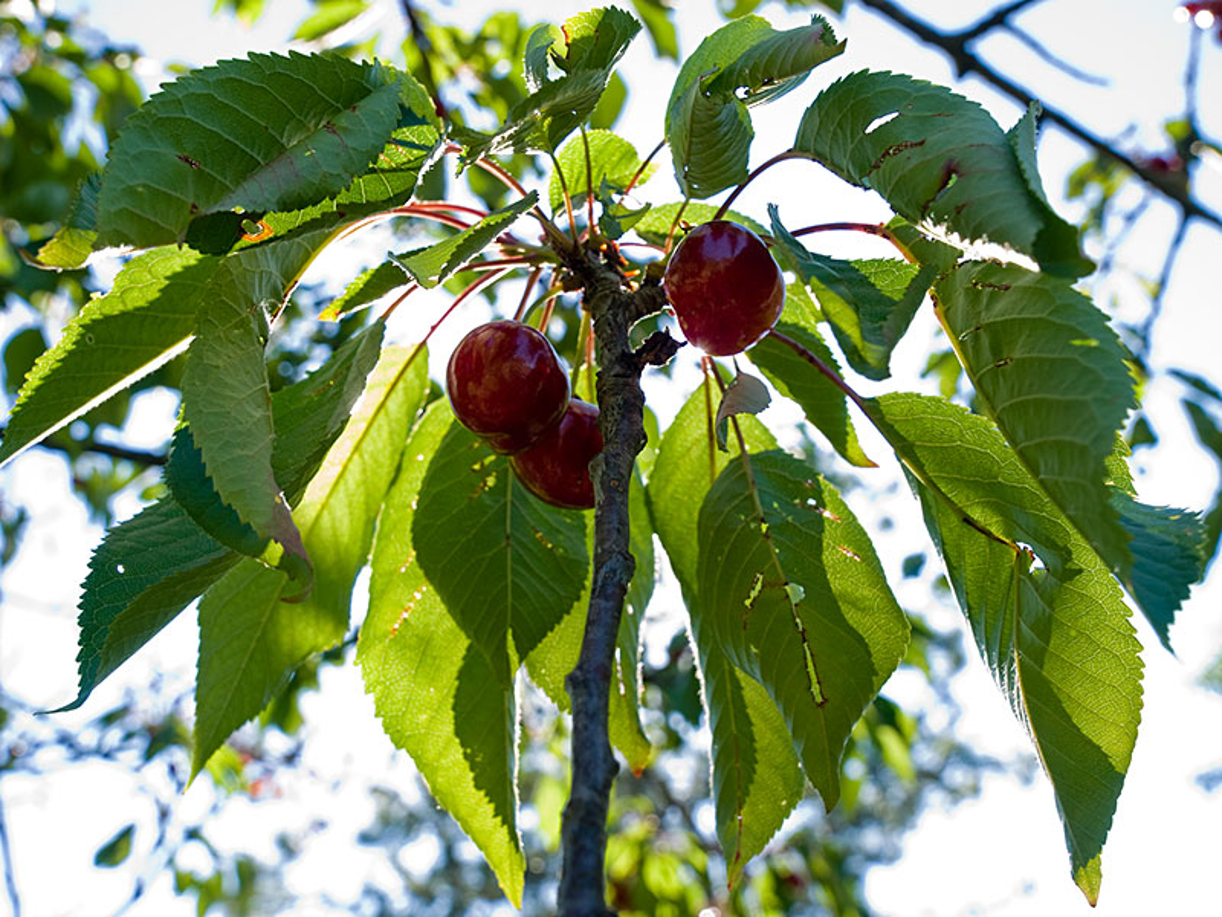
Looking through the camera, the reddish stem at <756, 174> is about 24.8 centimetres away.
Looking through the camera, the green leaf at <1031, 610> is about 23.9 centimetres away.
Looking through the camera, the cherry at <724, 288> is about 23.1 centimetres away.
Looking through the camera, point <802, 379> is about 26.5 centimetres away.
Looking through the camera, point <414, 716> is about 27.1 centimetres away.
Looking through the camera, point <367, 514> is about 28.1 centimetres away.
